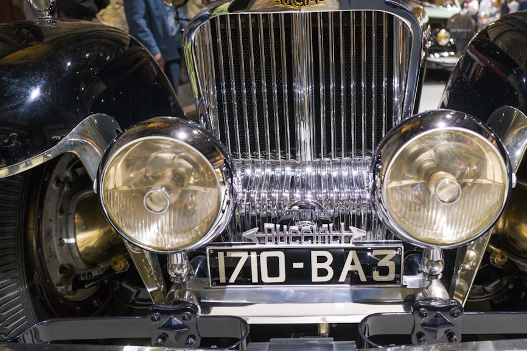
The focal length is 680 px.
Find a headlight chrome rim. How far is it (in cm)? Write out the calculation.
Pixel: (442, 179)
Opposite edges: (386, 224), (488, 129)
Span in pixels = sqrt((488 - 386)^2 + (224 - 129)^2) = 139 px
Real span: about 29.2 cm
Depth = focal length * real span / span in pixels = 680 * 29.2 / 139 = 142.8 cm
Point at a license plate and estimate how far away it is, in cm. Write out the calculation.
Pixel: (305, 265)
Opposite edges: (210, 265), (400, 265)
Span in pixels = 400 - 210 = 190 px
Real span: about 45.8 cm
Depth = focal length * real span / span in pixels = 680 * 45.8 / 190 = 163.9 cm
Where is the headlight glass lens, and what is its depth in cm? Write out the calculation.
Pixel: (444, 187)
Opposite edges: (388, 215), (502, 159)
Span in pixels = sqrt((502 - 388)^2 + (215 - 159)^2) = 127 px
Real span: about 27.1 cm
Depth = focal length * real span / span in pixels = 680 * 27.1 / 127 = 145.1 cm
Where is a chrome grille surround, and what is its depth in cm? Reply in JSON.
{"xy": [305, 97], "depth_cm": 181.5}
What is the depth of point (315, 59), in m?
1.810
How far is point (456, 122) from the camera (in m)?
1.395
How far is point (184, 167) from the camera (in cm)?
145.4
